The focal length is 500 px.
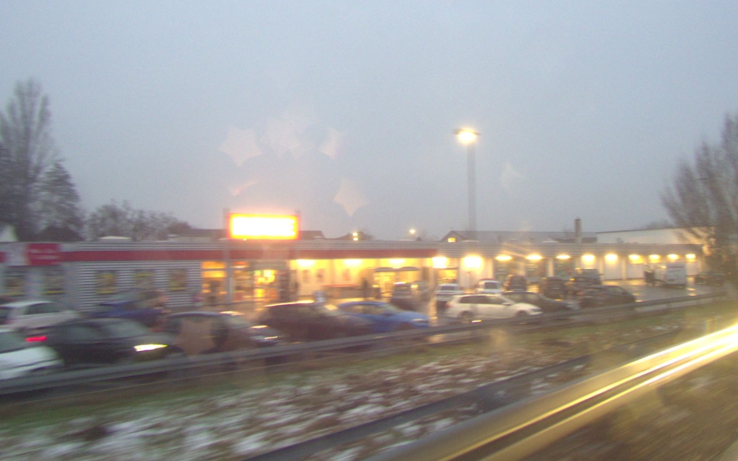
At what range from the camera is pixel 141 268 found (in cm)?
3480

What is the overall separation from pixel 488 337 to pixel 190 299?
24.6 m

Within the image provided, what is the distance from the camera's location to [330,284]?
43.3 metres

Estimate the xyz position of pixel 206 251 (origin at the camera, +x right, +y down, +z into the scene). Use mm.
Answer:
(-12236, 1589, 37155)

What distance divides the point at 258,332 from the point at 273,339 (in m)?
0.64

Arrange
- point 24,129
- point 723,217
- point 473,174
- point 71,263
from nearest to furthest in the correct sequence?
point 723,217
point 473,174
point 71,263
point 24,129

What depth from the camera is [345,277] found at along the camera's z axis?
45956mm

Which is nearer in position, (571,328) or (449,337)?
(449,337)

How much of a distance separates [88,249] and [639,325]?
33591 mm

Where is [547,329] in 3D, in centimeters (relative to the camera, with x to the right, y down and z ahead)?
(789, 421, 2189)

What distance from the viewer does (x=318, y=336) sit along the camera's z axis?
17515 millimetres

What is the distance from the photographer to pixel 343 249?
43.0m

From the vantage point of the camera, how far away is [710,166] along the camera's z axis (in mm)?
17473

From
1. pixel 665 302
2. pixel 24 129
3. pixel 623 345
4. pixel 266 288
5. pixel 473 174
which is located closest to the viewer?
pixel 623 345

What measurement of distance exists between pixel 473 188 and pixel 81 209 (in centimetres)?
5559

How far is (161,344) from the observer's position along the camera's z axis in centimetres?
1380

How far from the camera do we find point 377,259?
156 ft

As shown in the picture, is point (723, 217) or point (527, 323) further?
point (527, 323)

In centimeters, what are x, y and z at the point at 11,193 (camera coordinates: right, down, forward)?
(-4985, -498, 6856)

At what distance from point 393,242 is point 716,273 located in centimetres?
2958

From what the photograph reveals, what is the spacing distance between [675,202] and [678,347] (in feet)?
16.9

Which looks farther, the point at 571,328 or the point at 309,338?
the point at 571,328

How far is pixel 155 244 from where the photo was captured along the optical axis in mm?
35481
